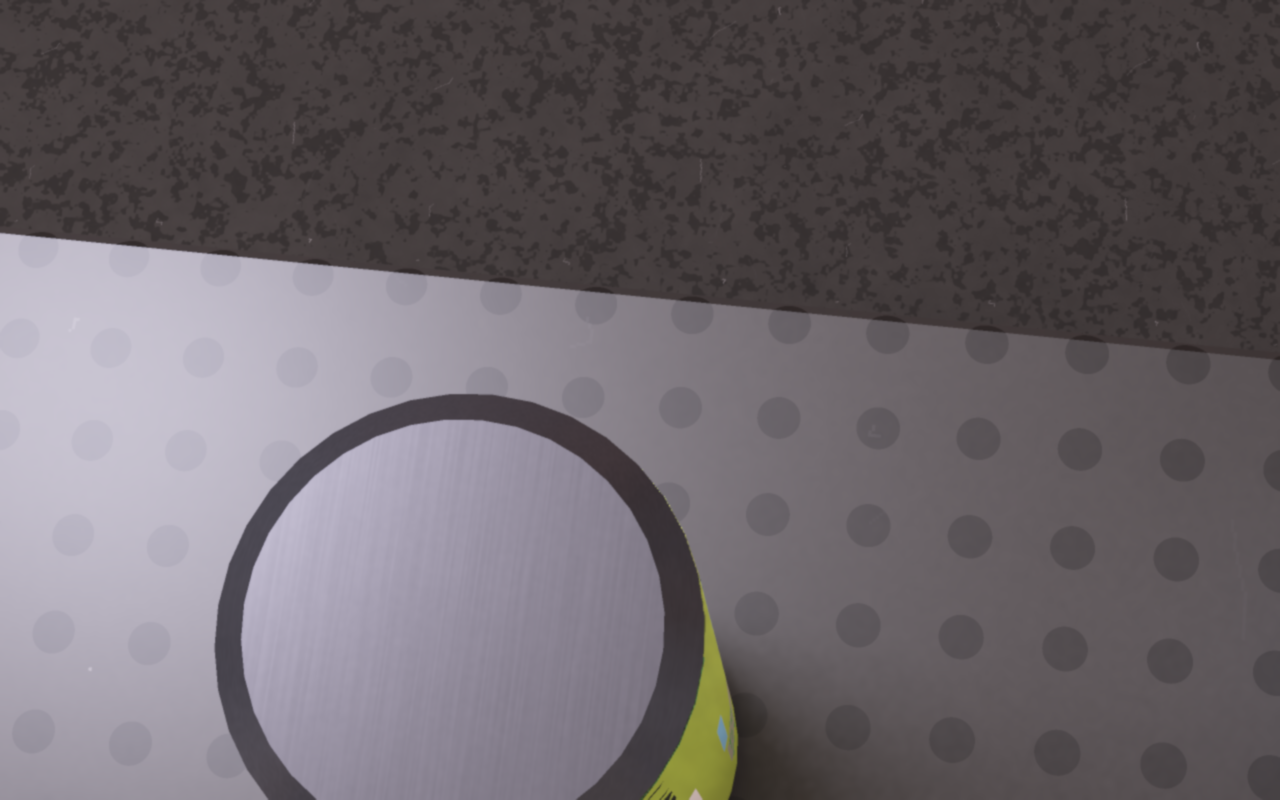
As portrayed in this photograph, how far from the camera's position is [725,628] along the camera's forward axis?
0.345 m

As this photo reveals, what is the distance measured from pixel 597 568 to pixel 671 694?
15 millimetres

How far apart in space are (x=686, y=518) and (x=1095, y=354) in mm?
77

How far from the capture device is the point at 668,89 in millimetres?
1069

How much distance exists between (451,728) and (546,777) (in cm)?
1.1

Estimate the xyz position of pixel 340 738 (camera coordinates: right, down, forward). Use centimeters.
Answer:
(-3.1, 3.5, 21.1)

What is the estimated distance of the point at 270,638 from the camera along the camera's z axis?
0.214 meters

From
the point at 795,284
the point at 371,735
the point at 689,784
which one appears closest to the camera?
the point at 371,735

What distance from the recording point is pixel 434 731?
21.0cm

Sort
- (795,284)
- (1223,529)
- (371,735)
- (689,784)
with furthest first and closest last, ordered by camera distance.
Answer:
(795,284) > (1223,529) > (689,784) > (371,735)

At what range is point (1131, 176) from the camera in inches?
40.83

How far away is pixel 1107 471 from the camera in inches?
13.68

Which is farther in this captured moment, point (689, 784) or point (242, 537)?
point (689, 784)

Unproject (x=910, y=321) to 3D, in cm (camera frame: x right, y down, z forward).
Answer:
(4.8, -1.4, 35.8)

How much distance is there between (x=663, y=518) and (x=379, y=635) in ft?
0.107

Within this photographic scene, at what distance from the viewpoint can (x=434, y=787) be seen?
8.21 inches

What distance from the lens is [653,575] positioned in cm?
21.3

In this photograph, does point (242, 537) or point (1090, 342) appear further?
point (1090, 342)

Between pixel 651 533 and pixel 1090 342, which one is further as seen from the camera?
pixel 1090 342

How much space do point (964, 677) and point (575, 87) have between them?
76.8cm

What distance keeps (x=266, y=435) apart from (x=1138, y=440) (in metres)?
0.153

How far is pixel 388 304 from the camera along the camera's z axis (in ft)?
1.198

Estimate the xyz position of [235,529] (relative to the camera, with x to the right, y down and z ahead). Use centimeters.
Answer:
(-7.1, 2.3, 35.6)
